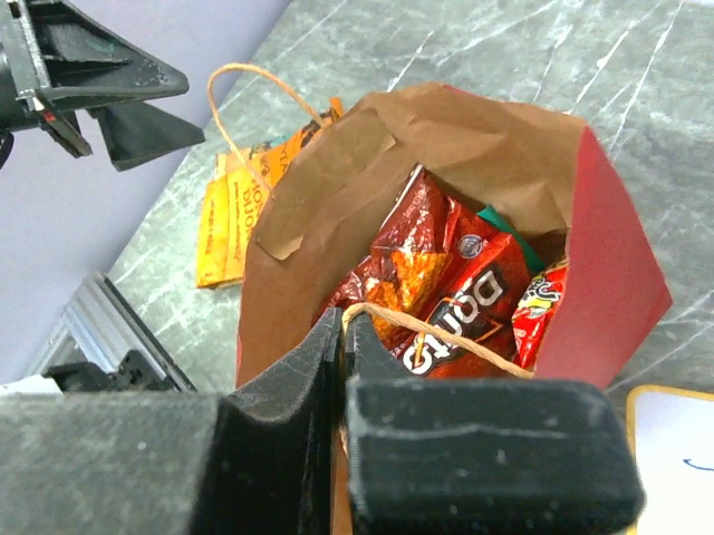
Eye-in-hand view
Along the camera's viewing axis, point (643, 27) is 0.471 m out.
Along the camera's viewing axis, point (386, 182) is 0.398 m out.
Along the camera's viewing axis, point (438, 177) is 0.384 m out.
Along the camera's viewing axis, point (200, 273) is 0.600 m out.
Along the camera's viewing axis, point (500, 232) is 0.379 m out.
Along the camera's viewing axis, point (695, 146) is 0.421 m out.
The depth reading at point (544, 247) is 0.397 m.
